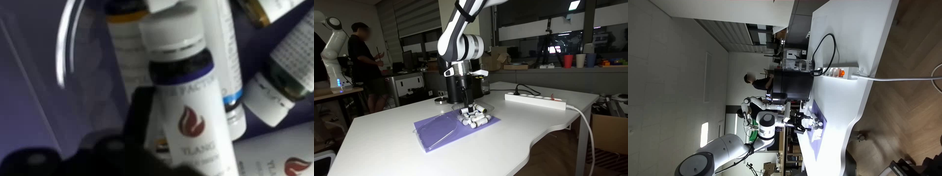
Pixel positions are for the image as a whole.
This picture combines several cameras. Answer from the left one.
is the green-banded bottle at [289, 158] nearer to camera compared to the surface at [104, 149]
no
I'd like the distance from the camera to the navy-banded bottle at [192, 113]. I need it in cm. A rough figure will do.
It's about 16cm away.
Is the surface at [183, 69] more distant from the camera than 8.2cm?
yes
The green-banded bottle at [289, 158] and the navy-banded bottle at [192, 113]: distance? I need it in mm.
My estimate is 62mm.
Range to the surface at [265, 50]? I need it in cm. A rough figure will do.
About 19cm.
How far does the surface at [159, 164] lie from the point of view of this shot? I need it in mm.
106mm or so.
